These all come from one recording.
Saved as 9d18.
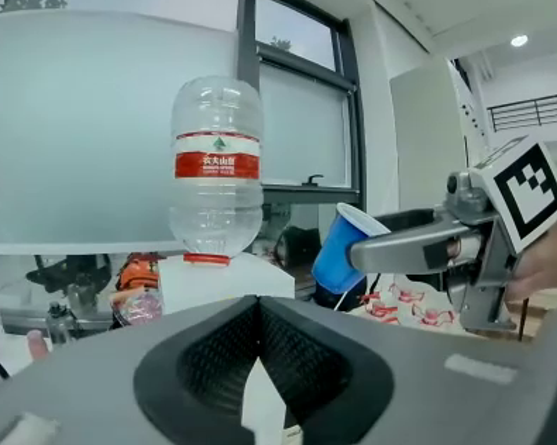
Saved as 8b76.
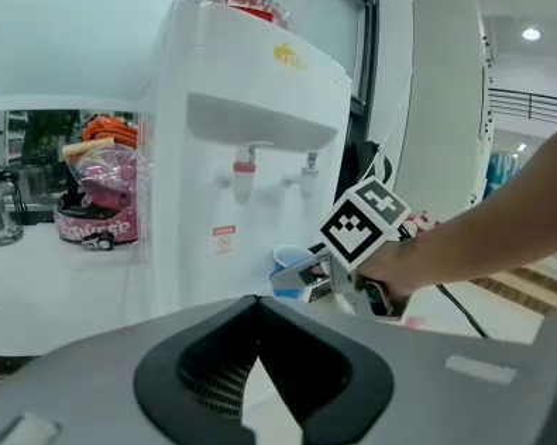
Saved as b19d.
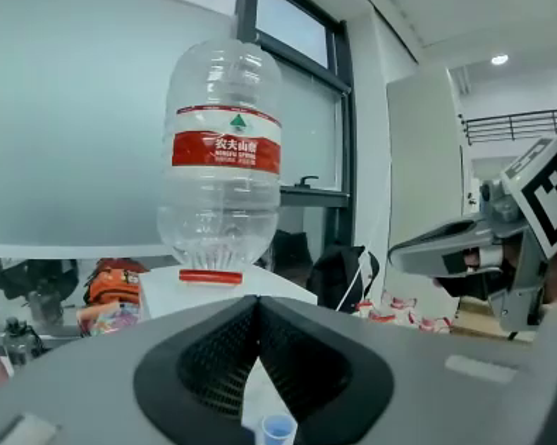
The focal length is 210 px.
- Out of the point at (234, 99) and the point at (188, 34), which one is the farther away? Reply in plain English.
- The point at (188, 34) is further.
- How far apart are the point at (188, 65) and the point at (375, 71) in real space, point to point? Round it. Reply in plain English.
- I get 147 cm.
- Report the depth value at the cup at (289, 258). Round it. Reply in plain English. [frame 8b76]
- About 37 cm from the camera.
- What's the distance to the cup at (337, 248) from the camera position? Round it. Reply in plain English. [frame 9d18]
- 20 cm or so.
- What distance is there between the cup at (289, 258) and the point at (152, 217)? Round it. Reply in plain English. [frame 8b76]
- It comes to 24 cm.
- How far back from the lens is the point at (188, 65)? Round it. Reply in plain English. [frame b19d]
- The depth is 29 cm.
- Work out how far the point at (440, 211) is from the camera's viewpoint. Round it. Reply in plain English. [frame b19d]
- The camera is 103 cm from the point at (440, 211).
